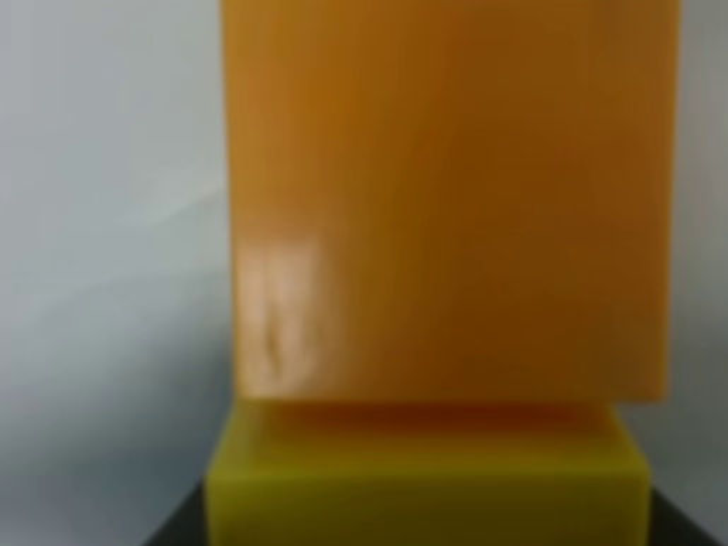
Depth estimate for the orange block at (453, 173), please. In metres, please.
0.091 metres

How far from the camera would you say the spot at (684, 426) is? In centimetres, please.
13.3 centimetres

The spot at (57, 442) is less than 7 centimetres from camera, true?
no

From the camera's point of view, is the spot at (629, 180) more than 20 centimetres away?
no

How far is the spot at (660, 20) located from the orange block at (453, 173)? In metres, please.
0.027 metres

